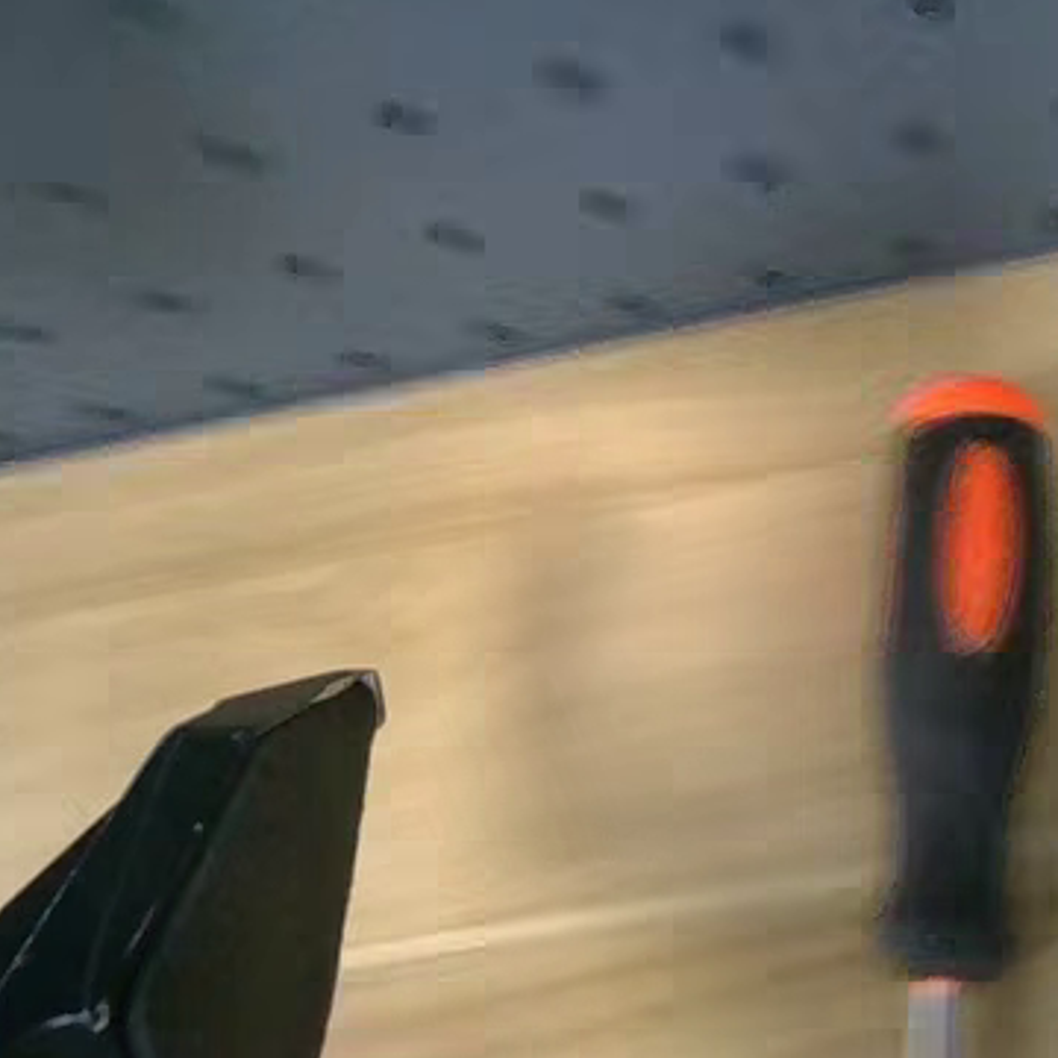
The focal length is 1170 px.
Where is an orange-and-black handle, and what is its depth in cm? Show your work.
Position in the image: (962, 627)
Edge pixels: (946, 976), (978, 380)
Apparent span = √((978 - 946)² + (976 - 380)²) = 597 px
Real span ≈ 8.5 cm
Depth = focal length · real span / apparent span = 1170 · 8.5 / 597 = 16.7 cm
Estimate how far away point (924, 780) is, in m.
0.16
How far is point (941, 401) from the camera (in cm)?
17.1
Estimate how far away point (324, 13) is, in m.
0.14
